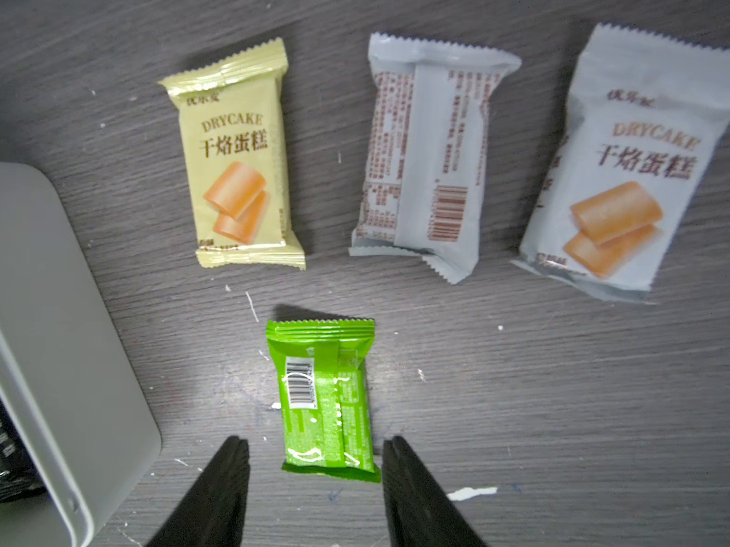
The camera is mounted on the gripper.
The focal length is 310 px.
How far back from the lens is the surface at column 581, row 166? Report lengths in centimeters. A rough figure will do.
13cm
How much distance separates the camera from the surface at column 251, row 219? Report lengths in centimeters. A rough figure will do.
13cm
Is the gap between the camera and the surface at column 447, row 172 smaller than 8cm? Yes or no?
No
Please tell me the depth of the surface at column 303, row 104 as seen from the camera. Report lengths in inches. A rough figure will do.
5in
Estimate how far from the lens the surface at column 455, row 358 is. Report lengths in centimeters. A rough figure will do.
16cm
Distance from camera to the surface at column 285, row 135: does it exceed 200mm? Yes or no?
No
